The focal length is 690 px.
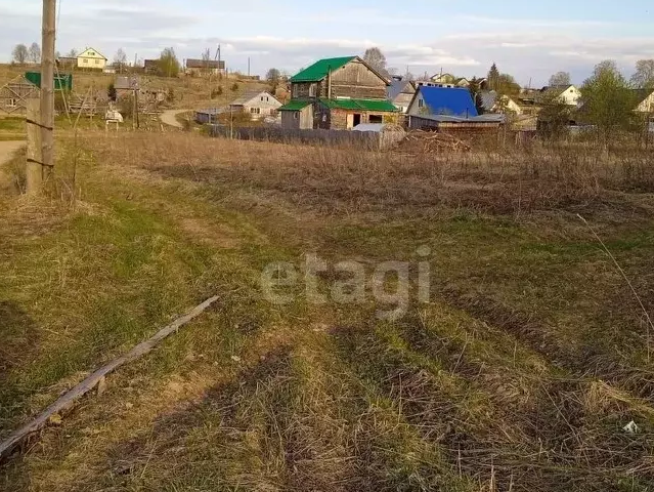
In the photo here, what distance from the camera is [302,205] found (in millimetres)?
14478

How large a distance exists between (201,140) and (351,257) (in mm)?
22625

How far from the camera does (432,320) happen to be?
6.33 metres

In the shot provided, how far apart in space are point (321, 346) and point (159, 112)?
75.1 m

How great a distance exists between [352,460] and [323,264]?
17.8 ft

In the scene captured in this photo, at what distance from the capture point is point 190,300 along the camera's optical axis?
23.8 ft

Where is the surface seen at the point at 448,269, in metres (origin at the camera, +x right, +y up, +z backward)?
(1.55, -0.29, -8.75)

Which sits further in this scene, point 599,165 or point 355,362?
point 599,165

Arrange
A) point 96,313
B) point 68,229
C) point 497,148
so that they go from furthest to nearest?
point 497,148, point 68,229, point 96,313

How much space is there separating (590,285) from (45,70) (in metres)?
10.6

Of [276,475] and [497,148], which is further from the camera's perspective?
[497,148]

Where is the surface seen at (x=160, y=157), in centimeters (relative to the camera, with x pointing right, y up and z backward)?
(-594, 314, -2498)

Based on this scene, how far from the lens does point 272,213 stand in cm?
1385

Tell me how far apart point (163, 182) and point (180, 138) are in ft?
39.7

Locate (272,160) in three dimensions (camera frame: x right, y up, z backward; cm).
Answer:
(-175, 276, -2262)

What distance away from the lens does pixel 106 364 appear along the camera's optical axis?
531 cm

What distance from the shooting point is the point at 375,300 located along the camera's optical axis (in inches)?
288

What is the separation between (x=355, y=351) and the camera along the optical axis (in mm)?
5743

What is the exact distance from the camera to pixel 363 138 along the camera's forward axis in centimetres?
3240

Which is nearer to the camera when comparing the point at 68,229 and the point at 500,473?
the point at 500,473

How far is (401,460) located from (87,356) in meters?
2.93

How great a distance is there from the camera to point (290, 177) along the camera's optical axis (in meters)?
18.9

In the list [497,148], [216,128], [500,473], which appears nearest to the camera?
[500,473]
